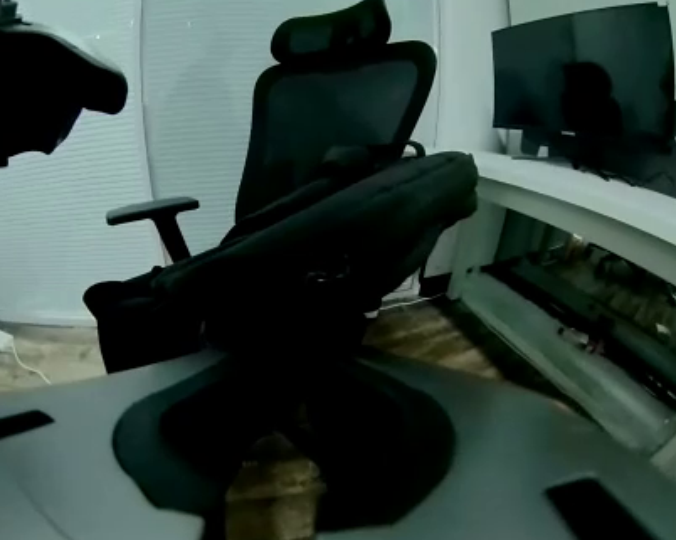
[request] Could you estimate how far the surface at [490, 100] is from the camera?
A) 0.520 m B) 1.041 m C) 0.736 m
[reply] B) 1.041 m
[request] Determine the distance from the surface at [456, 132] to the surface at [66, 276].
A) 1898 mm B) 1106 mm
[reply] A) 1898 mm
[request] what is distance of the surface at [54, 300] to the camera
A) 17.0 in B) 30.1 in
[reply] B) 30.1 in
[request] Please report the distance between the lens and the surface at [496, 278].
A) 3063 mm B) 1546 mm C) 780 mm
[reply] B) 1546 mm
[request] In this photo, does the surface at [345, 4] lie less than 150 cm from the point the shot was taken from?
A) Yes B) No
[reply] A) Yes
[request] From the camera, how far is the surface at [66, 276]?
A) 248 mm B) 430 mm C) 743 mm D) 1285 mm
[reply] C) 743 mm
